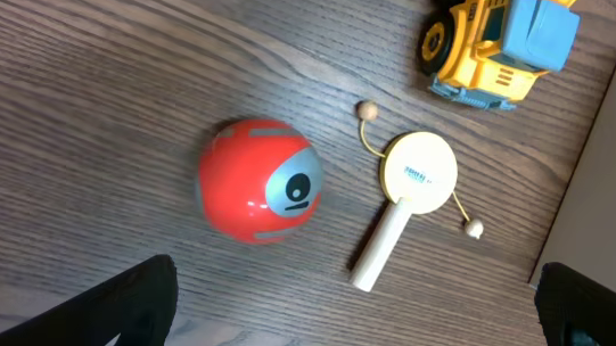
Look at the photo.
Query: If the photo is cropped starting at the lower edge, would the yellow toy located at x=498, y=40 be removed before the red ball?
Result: No.
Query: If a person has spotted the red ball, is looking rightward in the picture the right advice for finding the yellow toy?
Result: Yes.
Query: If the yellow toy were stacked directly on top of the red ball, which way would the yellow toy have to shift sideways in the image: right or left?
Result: Left.
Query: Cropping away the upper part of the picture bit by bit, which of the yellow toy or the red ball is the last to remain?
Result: The red ball.
